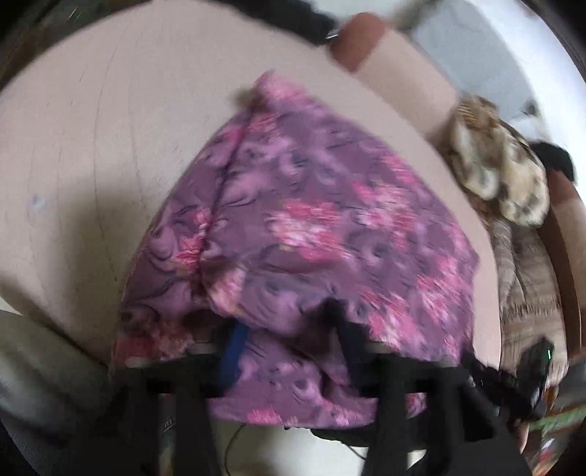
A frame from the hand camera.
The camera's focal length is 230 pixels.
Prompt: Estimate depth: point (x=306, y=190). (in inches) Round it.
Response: 6in

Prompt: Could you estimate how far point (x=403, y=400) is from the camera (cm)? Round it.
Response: 5cm

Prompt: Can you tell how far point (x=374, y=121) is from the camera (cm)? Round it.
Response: 37cm

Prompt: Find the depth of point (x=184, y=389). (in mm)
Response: 50mm

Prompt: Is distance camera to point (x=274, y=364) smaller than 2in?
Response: No

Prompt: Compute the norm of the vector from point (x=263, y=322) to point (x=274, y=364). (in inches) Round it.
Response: 1in

